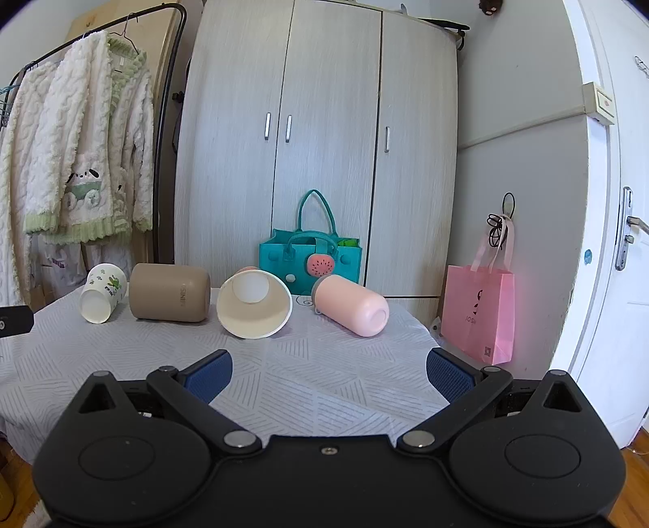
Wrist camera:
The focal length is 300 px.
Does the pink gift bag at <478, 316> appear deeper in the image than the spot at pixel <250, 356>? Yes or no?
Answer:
yes
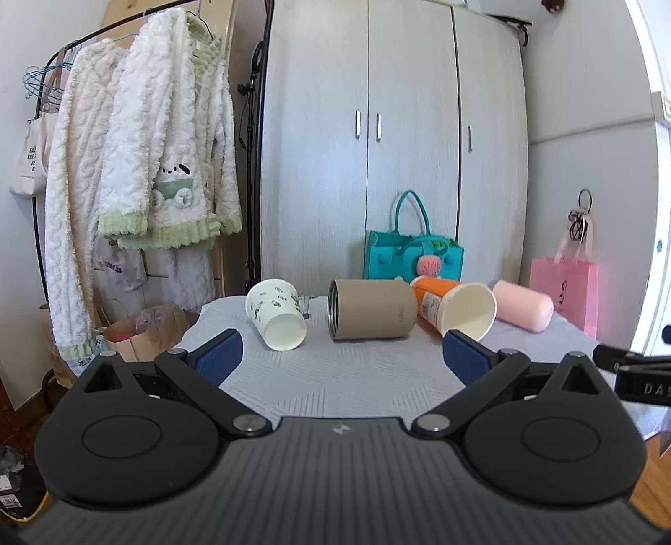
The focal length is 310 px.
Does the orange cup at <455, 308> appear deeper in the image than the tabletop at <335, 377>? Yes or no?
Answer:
yes
